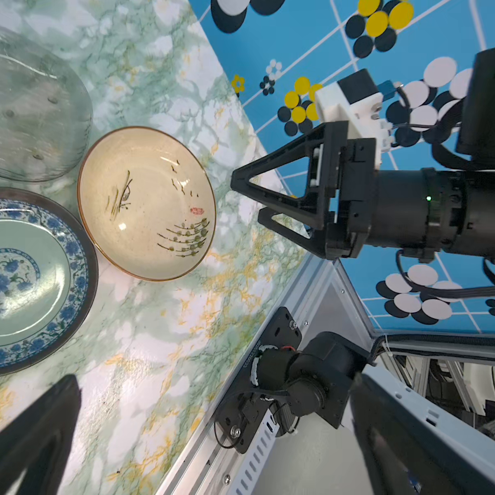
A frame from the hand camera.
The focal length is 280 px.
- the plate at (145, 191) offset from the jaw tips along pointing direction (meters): 0.279
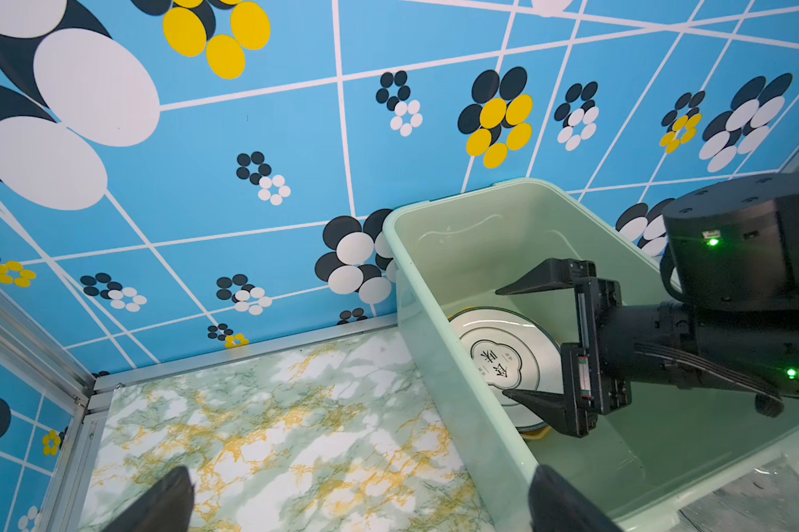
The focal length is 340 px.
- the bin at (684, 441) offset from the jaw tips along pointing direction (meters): 0.188
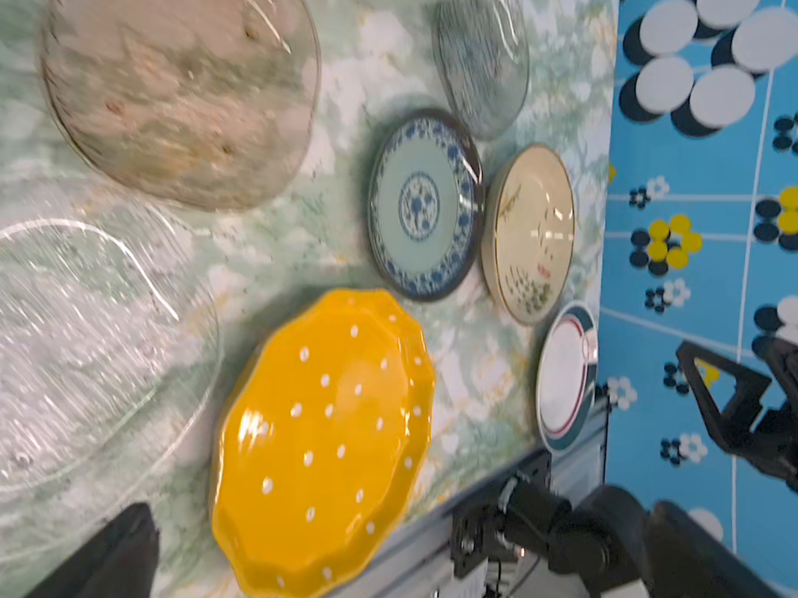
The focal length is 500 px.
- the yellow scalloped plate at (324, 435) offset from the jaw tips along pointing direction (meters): 0.199
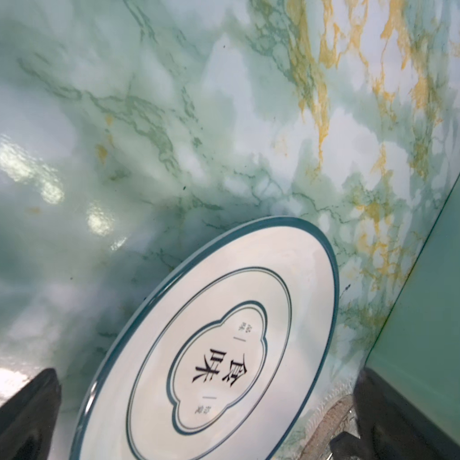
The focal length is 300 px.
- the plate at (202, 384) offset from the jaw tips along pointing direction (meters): 0.048
